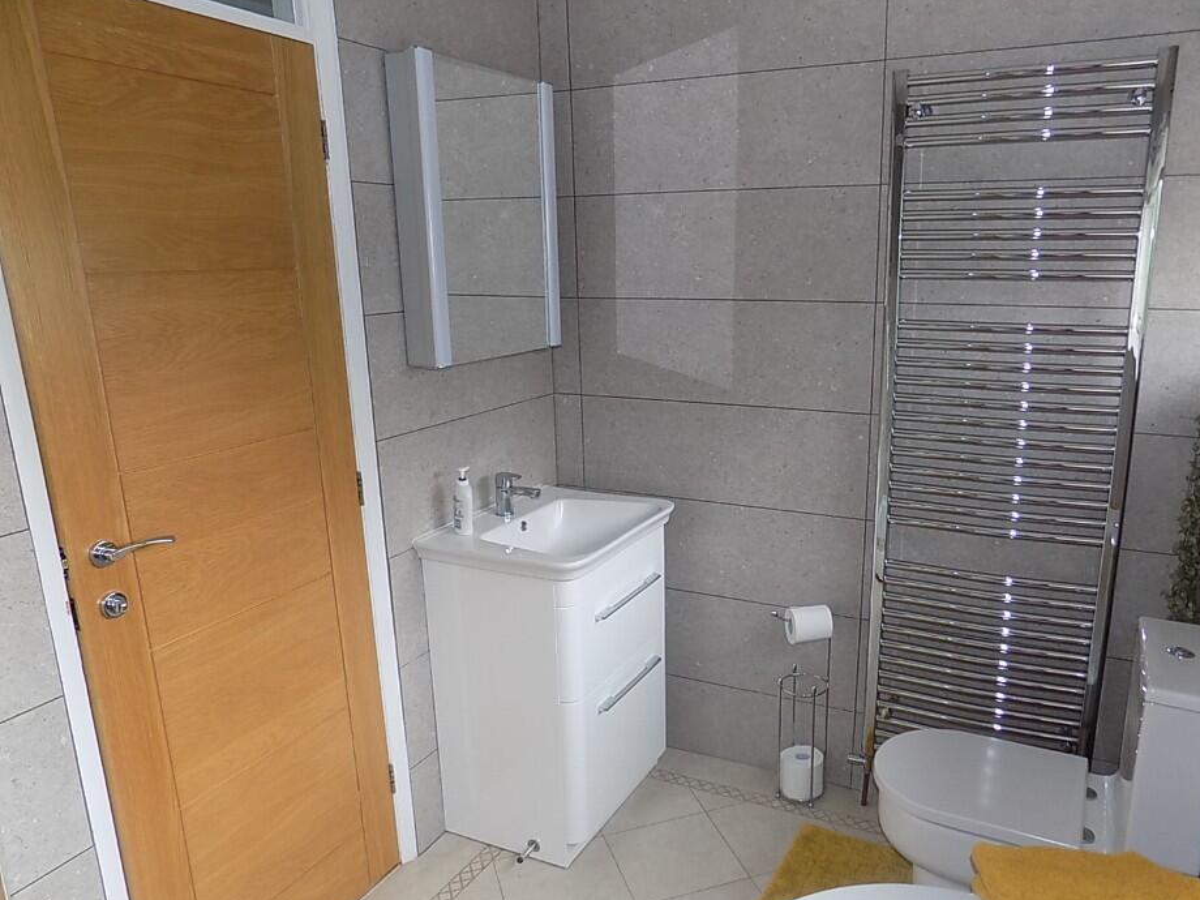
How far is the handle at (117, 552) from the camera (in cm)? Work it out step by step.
Opposite edges: (89, 562), (171, 535)
Real size ≈ 15.2 cm
Size in pixels = √((171 - 89)² + (562 - 535)²) = 86 px
Focal length ≈ 890 px
Distance from the camera = focal length × real size / size in pixels = 890 × 15.2 / 86 = 157.3 cm
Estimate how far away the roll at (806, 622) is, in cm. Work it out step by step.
Opposite edges: (779, 616), (832, 616)
Real size ≈ 15.1 cm
Size in pixels = 832 - 779 = 53 px
Distance from the camera = focal length × real size / size in pixels = 890 × 15.1 / 53 = 253.6 cm
